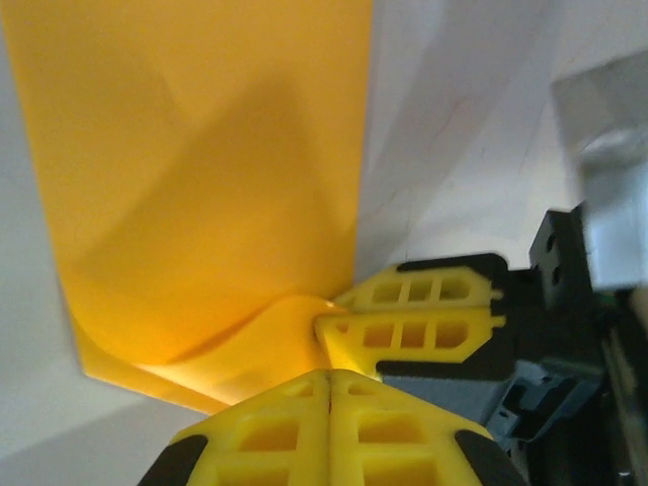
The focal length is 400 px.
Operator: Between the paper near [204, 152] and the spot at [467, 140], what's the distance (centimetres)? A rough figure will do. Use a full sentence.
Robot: The vector from the paper near [204, 152] to the spot at [467, 140] has a length of 15 centimetres.
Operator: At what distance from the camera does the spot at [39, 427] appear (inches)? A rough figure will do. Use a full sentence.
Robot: Looking through the camera, the spot at [39, 427] is about 4 inches away.
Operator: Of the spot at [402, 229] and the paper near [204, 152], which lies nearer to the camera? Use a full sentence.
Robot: Of the spot at [402, 229] and the paper near [204, 152], the camera is closer to the paper near [204, 152].
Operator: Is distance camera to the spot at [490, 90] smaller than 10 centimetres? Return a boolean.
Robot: False
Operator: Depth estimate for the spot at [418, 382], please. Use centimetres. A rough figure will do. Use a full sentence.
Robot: The depth of the spot at [418, 382] is 11 centimetres.
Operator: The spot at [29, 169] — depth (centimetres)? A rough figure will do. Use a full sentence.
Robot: The estimated depth of the spot at [29, 169] from the camera is 8 centimetres.
